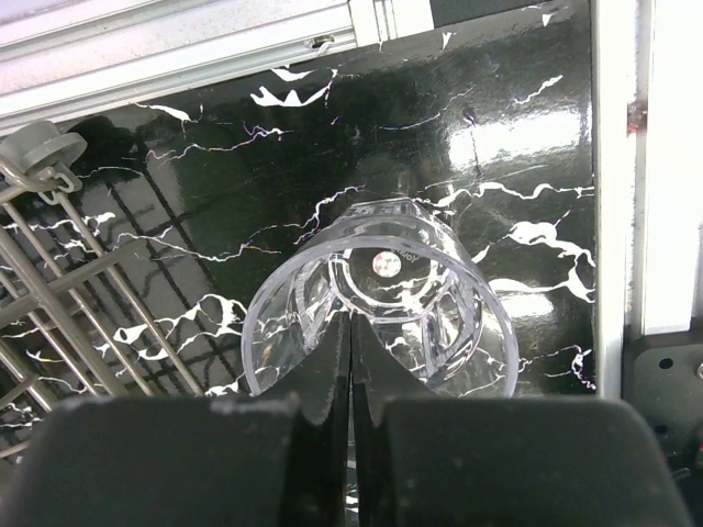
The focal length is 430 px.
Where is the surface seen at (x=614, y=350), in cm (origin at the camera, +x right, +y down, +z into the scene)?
(13.0, 4.2, 21.4)

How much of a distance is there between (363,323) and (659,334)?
164mm

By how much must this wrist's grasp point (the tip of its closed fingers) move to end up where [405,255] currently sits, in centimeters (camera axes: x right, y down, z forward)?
(2.5, -2.6, 5.5)

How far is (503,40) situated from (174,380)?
247 millimetres

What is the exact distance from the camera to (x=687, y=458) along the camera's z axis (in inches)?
8.69

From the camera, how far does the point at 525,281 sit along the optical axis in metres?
0.207

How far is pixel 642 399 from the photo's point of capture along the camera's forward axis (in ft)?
0.698

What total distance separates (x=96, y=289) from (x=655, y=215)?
28.5cm

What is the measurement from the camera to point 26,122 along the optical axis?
0.741 feet

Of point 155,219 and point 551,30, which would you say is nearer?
point 551,30

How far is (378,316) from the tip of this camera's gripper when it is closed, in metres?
0.069

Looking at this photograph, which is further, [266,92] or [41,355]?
[41,355]

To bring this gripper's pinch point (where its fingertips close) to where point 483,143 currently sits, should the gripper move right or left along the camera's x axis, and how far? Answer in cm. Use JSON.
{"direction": "right", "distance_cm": 5.7}

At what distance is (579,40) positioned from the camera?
168 millimetres

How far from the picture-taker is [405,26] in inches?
7.39

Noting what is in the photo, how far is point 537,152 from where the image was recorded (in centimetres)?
18.5

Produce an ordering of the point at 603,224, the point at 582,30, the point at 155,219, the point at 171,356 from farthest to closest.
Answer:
the point at 171,356 > the point at 155,219 > the point at 603,224 > the point at 582,30

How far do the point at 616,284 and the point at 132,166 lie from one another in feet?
0.791

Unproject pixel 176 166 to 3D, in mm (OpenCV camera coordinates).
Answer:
(-87, -49, 207)

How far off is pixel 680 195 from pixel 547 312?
0.248ft

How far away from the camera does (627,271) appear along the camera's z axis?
0.654 ft

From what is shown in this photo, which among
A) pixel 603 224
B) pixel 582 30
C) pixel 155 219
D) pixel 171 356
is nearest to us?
pixel 582 30

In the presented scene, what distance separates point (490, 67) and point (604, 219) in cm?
8.4

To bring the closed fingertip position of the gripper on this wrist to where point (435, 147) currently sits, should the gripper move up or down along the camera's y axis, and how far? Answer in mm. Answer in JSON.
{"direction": "up", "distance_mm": 73}

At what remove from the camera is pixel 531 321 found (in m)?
0.214

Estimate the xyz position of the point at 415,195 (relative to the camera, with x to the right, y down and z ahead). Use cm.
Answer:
(2.8, -3.3, 19.8)

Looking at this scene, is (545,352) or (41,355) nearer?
(545,352)
